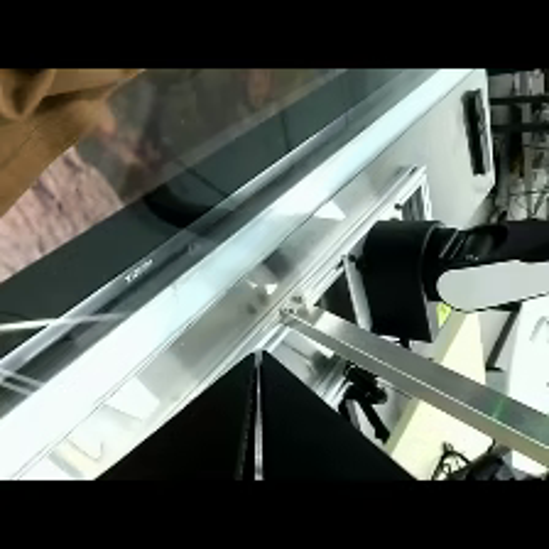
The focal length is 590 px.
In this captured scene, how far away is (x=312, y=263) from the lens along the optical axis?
0.610 metres

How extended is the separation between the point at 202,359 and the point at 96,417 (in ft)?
0.362

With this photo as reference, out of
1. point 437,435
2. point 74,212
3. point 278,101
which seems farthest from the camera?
point 437,435

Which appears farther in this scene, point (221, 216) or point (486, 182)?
point (486, 182)

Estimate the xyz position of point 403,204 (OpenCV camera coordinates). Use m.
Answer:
(0.191, -0.103, 0.764)

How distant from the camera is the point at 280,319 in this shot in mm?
554

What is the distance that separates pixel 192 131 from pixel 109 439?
252 mm

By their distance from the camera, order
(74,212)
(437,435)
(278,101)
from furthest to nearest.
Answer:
1. (437,435)
2. (278,101)
3. (74,212)

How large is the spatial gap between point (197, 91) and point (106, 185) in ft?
0.398

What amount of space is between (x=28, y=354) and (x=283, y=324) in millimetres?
245

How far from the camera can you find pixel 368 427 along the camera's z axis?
2.414 ft

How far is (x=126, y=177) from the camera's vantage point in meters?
0.432

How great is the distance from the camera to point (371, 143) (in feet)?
2.304

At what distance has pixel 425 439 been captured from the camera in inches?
32.09

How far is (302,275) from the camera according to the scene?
59.6 centimetres

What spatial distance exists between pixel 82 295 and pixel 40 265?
39 mm

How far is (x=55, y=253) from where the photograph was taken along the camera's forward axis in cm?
39.6

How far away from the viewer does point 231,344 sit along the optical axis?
525mm

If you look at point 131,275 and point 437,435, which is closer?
point 131,275

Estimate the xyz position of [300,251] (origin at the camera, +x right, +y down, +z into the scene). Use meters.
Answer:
(0.045, -0.034, 0.600)

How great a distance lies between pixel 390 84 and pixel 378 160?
109mm

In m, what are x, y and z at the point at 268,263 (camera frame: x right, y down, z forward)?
(0.012, -0.020, 0.557)

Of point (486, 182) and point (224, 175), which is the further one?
point (486, 182)
